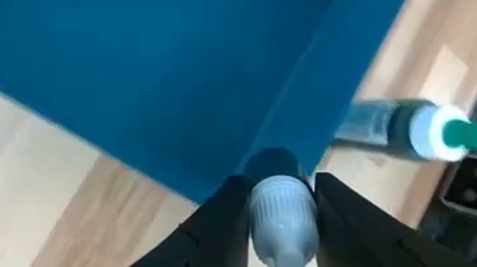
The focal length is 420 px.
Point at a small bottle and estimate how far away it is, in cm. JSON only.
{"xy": [419, 130], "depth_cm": 21.3}
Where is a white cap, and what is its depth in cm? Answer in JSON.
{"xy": [283, 205], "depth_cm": 9.1}
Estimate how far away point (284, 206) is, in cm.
9.1
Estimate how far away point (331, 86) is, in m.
0.240
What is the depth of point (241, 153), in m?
0.271
